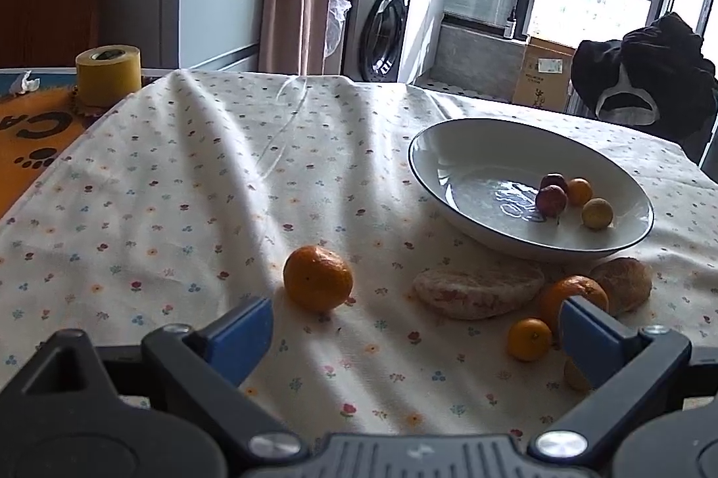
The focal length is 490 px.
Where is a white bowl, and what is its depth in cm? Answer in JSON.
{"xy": [484, 170], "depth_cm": 43.9}
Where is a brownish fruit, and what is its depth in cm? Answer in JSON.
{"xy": [550, 202], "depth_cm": 38.9}
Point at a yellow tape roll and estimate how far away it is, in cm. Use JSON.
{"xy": [108, 72], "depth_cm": 44.2}
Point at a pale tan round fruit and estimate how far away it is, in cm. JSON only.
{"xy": [597, 214], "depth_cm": 38.4}
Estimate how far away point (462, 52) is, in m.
2.924
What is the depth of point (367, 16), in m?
1.792
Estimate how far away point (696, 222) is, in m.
0.441
